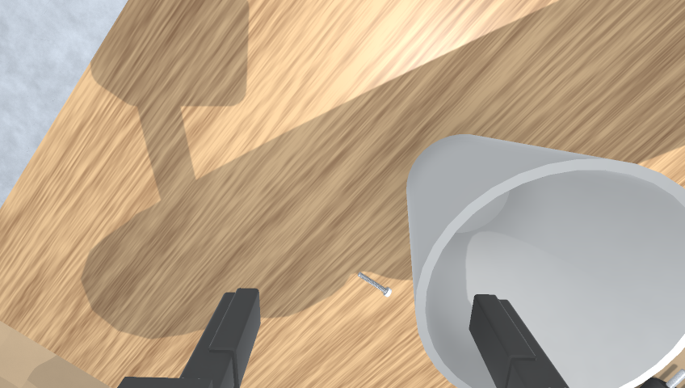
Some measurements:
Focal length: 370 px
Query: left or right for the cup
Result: Right.
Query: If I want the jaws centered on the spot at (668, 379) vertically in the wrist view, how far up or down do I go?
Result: 119 millimeters down.
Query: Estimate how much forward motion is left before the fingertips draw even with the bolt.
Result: 85 millimeters.
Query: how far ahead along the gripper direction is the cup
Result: 37 millimeters.
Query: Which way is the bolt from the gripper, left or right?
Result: Right.
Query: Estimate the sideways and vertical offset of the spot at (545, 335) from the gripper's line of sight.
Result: 71 millimeters right, 15 millimeters down.
